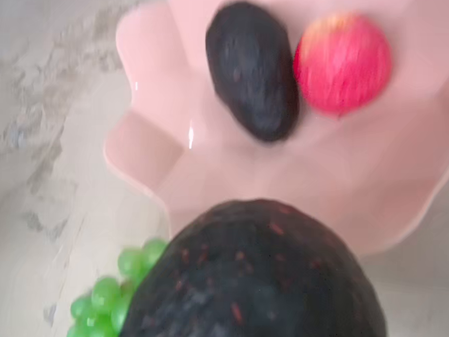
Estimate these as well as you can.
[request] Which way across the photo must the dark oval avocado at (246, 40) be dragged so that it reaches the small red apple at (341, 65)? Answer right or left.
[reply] Right.
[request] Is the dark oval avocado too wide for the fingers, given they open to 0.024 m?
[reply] Yes.
